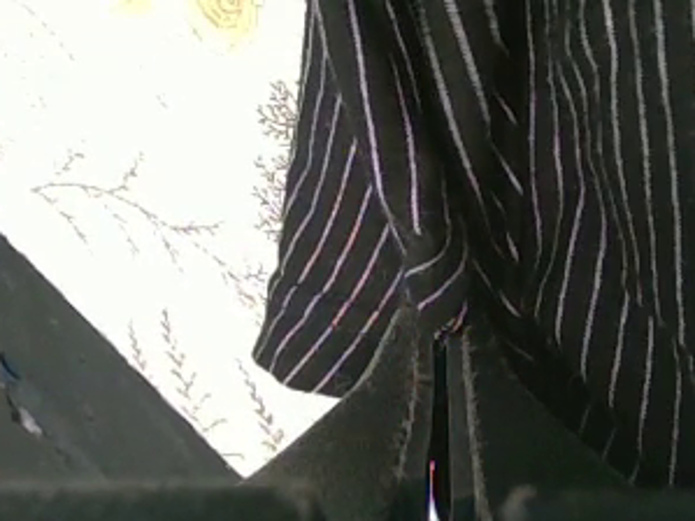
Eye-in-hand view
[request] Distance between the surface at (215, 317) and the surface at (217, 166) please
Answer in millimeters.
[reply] Close to 39 mm.
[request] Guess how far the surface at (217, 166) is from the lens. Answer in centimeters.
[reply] Somewhere near 20.5 cm.
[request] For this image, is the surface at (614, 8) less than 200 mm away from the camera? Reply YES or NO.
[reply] YES.
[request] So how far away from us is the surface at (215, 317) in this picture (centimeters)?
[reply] About 22.3 cm from the camera.
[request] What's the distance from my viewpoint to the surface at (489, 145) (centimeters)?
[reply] Approximately 14.0 cm.
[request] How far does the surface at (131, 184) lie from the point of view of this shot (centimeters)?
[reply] It's 23.5 cm away.
